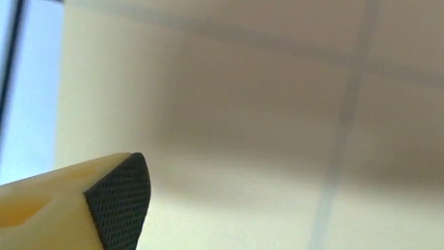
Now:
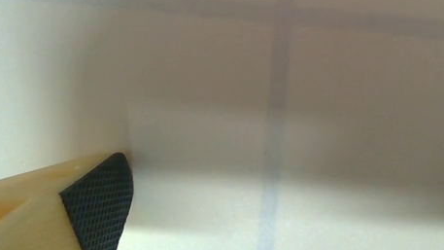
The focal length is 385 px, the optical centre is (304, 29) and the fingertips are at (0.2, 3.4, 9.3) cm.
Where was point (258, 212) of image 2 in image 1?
[318, 198]
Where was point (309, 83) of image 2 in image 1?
[372, 114]
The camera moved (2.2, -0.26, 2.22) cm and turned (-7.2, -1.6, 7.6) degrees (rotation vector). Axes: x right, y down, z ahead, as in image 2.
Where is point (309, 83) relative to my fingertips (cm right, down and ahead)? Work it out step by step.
Match in image 1: (372, 114)
Lens distortion: small
Without the rotation = (372, 114) rotated by (7.2, 1.6, -7.6) degrees = (389, 55)
Disparity in x = 389 - 309 = 80 px
Pixels from centre = 389 - 304 = 85 px
Depth = (focal length × move right - pixels from centre × move ahead) / disparity = (385 × 2.2 - 85 × 2.22) / 80 = (847 - 188.7) / 80 = 658.3 / 80 = 8.2 cm
Right of the camera = (x - centre x) × depth / focal length = (309 - 304) × 8.2 / 385 = 0.1 cm
Down from the camera = (y - centre y) × depth / focal length = (83 - 29) × 8.2 / 385 = 1.2 cm
Offset = (right, down, depth) - fingertips = (0.1, 1.2, 8.2) - (0.2, 3.4, 9.3) = (-0.1, -2.2, -1.1) cm
Would closing now pinch that exact spot? no
